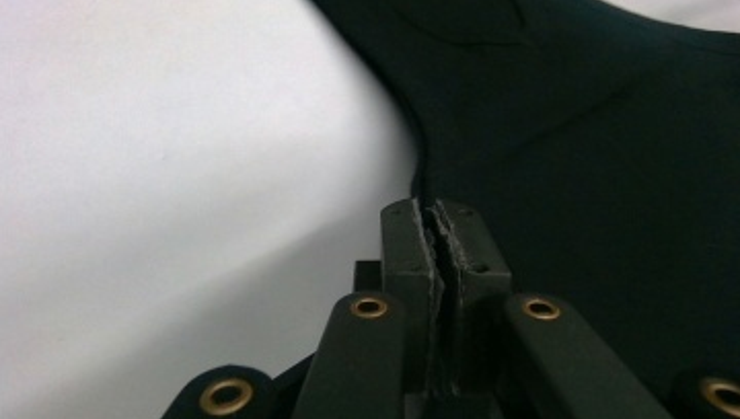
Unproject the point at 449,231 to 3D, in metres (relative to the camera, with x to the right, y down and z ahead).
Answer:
(0.018, 0.005, 0.099)

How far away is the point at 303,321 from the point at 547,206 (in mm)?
115

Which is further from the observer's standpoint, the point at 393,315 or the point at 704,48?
the point at 704,48

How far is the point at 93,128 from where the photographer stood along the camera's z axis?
6.06 inches

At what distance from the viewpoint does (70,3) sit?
0.604 ft

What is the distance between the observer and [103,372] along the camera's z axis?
0.375 ft

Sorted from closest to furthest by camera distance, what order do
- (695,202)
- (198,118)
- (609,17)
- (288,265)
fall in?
(288,265), (198,118), (695,202), (609,17)

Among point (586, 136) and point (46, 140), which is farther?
point (586, 136)

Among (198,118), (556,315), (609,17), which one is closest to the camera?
(556,315)

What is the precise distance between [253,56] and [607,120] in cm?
18.5

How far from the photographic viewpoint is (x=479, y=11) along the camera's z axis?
0.878 feet

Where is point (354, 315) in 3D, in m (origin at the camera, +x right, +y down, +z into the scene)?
(-0.002, 0.017, 0.071)

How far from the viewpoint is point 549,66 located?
0.250m

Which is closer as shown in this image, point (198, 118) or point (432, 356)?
point (432, 356)

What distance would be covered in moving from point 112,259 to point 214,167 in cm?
4.5

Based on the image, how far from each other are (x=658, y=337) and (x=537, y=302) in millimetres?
127

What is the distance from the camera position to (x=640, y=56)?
11.23 inches

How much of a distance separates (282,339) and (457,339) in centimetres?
6.6

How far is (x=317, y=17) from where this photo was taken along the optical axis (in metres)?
0.225

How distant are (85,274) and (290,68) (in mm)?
116

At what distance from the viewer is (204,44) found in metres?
0.192

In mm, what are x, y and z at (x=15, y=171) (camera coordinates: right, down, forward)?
(-107, -11, 138)

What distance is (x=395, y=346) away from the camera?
6.4 cm
